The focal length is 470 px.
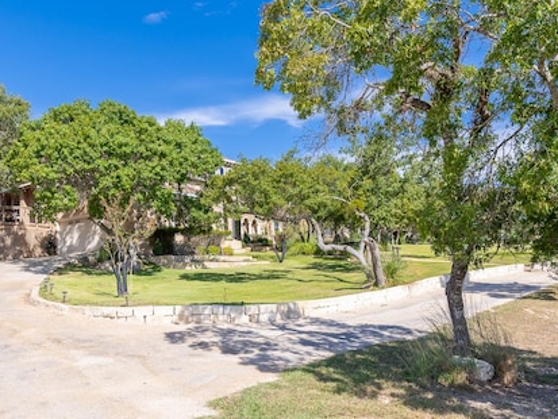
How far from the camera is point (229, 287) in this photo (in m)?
18.9

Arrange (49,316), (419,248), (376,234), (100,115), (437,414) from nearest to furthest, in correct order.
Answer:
(437,414), (49,316), (100,115), (376,234), (419,248)

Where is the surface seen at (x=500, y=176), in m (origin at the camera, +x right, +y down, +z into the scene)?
(2.36, -0.35, 5.13)

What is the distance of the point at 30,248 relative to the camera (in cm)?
3086

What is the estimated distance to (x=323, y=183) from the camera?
2410cm

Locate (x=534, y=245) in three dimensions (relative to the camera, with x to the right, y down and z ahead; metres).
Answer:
(3.30, 0.47, 6.19)

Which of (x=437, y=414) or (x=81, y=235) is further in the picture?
(x=81, y=235)

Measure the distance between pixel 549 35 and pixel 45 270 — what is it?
2319 centimetres

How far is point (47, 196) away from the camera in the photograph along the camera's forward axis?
66.6ft

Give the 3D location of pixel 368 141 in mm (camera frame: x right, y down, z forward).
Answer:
(1709, -1304, 9201)

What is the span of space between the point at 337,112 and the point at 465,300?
9.65m

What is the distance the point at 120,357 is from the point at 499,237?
6525 millimetres

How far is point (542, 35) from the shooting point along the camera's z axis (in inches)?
179

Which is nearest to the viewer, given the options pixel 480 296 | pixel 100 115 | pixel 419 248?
pixel 480 296

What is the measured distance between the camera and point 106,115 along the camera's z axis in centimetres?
2347

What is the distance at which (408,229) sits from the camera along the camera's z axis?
86.3 feet

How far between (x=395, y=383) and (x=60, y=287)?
45.0 feet

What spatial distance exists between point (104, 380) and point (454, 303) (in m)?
5.61

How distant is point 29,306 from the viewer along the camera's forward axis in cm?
1357

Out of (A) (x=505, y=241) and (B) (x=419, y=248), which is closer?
(A) (x=505, y=241)

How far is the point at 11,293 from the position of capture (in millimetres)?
15880

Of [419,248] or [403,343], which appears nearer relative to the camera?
[403,343]

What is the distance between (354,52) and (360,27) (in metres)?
0.43
